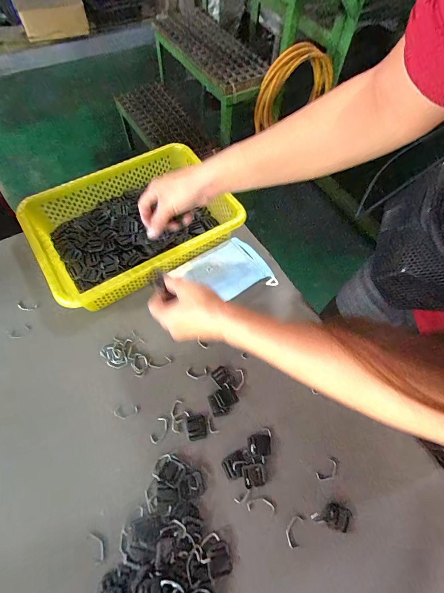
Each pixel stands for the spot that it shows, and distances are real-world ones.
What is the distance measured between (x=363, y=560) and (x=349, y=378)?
332 mm

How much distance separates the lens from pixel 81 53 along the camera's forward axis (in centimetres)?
195.5

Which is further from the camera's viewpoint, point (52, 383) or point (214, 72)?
point (214, 72)

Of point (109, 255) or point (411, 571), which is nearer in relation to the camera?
point (411, 571)

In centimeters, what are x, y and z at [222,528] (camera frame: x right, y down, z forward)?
(0.0, 31.1, 39.0)

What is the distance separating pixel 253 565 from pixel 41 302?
0.528m

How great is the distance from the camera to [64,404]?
0.462 metres

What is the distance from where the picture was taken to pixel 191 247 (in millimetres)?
503

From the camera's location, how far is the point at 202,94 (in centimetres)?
121.5

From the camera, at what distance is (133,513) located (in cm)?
39.7

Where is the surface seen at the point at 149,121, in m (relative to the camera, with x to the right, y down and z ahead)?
(-0.323, -0.785, 1.303)

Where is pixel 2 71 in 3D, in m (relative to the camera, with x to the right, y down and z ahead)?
(-1.490, -1.527, 1.970)

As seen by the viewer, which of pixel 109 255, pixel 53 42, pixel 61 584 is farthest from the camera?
pixel 53 42

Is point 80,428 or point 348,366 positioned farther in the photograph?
point 80,428

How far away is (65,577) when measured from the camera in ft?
1.202

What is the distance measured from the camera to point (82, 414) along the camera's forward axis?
17.89 inches

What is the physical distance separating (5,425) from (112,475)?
19.2 cm

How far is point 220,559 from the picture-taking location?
1.228 feet

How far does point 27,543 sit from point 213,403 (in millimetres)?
296

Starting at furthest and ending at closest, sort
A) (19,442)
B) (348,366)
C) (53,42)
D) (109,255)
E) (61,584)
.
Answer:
(53,42), (109,255), (19,442), (61,584), (348,366)

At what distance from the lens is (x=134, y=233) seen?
0.568 meters

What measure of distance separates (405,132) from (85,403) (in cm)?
55.3

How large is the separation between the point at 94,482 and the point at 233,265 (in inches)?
15.96
